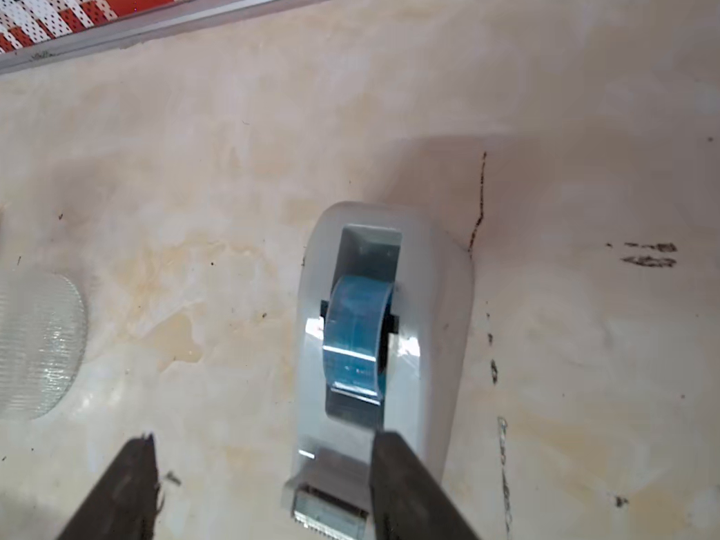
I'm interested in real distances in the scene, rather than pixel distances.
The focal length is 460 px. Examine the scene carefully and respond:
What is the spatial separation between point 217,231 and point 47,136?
0.200 metres

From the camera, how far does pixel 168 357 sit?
252 millimetres

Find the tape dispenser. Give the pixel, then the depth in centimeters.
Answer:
(379, 322), 16.5 centimeters

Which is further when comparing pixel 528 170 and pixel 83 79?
pixel 83 79

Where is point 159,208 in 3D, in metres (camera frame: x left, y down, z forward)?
(0.127, -0.036, 0.275)

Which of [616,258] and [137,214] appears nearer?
[616,258]

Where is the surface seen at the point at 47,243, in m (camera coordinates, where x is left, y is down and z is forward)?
(0.228, -0.016, 0.301)

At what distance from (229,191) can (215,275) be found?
0.155 feet

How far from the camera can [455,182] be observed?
227mm

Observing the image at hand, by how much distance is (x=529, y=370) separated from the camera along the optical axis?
0.204 meters

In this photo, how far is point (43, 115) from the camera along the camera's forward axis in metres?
0.335

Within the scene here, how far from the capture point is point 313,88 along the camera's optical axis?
260 millimetres

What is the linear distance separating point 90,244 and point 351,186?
185 mm

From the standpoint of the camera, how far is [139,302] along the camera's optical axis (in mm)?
265

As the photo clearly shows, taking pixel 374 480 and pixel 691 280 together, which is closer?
pixel 374 480

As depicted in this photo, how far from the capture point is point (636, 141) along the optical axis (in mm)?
211

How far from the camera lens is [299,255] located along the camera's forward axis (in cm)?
24.1

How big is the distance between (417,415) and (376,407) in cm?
1.5
